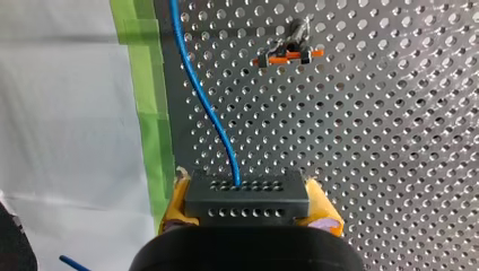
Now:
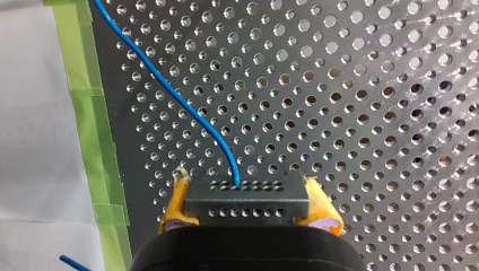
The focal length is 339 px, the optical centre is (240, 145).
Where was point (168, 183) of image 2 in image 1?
hidden
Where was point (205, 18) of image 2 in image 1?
[261, 71]
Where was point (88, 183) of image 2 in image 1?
[148, 184]
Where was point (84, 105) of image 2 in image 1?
[149, 125]
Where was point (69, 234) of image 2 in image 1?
[125, 220]
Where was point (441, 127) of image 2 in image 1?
[432, 166]
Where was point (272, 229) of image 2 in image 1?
on the gripper
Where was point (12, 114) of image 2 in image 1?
[79, 124]
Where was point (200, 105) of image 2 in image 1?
[250, 134]
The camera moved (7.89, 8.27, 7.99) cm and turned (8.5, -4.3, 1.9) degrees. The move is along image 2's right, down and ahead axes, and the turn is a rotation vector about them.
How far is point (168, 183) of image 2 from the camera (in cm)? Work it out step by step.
Same point in image 1: hidden, so can't triangulate
Depth by eye: about 35.2 cm
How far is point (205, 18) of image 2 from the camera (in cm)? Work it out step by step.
Same point in image 1: (261, 71)
Lens distortion: small
Corrected for the turn = (261, 71) rotated by (-8.5, 4.3, -1.9) degrees = (284, 121)
Shift in y = 121 - 18 = 103 px
Pixels from centre = 121 - 145 = -24 px
Depth = (focal length * move down - pixels from centre * move ahead) / shift = (339 * 8.27 - (-24) * 7.99) / 103 = (2803.53 - (-191.76)) / 103 = 2995.29 / 103 = 29.1 cm
